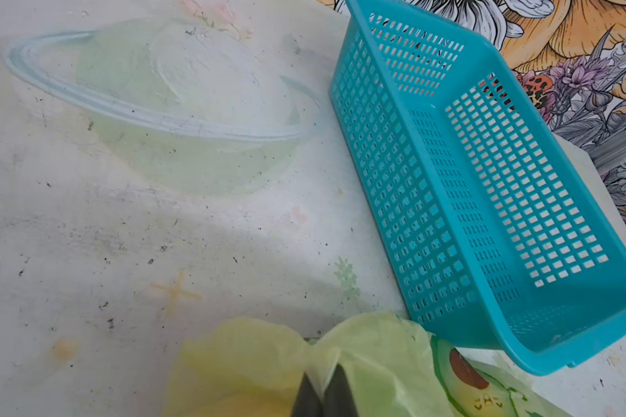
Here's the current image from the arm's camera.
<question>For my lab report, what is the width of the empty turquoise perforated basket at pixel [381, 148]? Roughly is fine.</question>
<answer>~32 centimeters</answer>
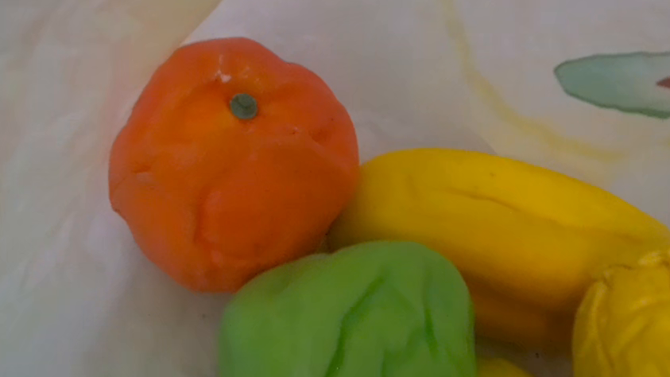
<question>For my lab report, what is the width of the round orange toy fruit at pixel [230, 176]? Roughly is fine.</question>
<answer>~6 centimeters</answer>
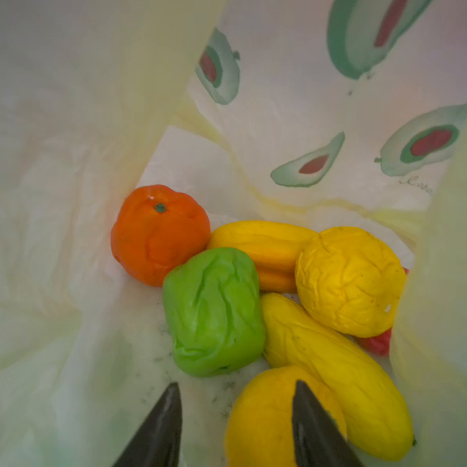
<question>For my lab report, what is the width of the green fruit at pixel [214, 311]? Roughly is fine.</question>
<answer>~6 centimeters</answer>
